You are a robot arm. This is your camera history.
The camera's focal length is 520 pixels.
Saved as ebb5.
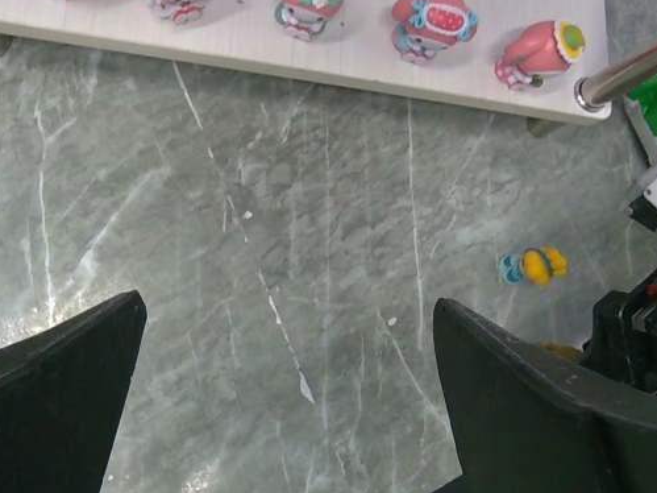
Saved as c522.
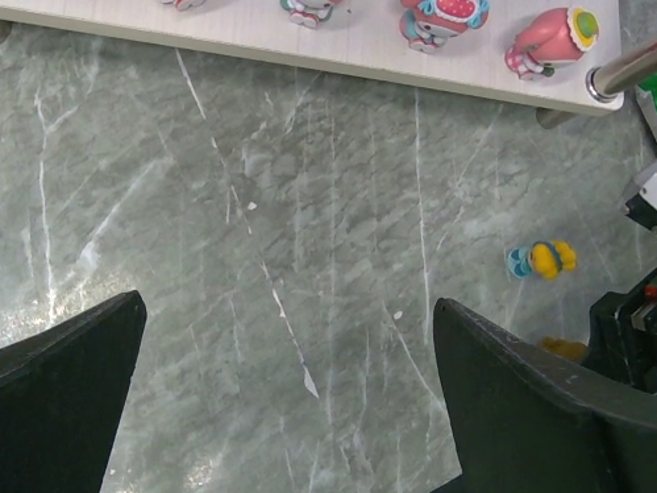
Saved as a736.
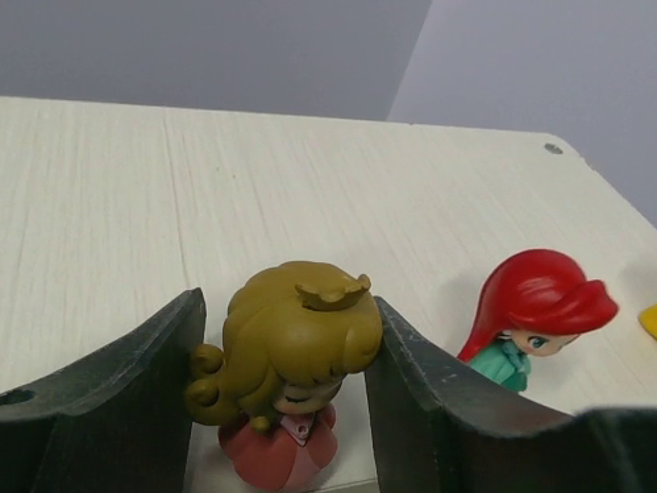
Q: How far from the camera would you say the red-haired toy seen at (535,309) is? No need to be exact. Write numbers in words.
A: sixteen centimetres
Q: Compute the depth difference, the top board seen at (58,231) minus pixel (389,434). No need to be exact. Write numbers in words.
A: nine centimetres
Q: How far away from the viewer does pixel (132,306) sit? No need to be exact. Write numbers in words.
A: seventeen centimetres
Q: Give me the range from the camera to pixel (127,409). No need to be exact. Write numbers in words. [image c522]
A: thirty-five centimetres
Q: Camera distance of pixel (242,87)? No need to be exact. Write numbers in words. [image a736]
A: fifty-six centimetres
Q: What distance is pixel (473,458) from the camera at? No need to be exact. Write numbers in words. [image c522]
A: eleven centimetres
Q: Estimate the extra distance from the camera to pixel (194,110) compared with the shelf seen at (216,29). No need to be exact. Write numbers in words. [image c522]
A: five centimetres
